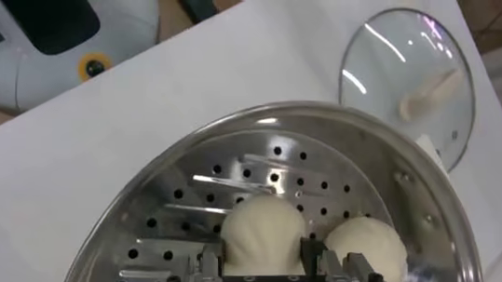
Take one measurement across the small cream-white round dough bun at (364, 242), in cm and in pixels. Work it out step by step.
Physical size ≈ 6.4 cm
Edges: (339, 225), (405, 272)
Apparent size = √((405 − 339)² + (272 − 225)²) = 81 px
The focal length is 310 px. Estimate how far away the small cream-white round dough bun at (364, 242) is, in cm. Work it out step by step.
Depth = focal length × physical size / apparent size = 310 × 6.4 / 81 = 24.5 cm
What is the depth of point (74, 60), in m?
0.777
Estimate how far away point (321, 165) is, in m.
0.273
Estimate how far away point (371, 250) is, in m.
0.244
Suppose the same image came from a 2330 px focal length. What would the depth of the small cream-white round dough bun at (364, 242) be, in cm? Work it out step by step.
Depth = focal length × physical size / apparent size = 2330 × 6.4 / 81 = 184.1 cm
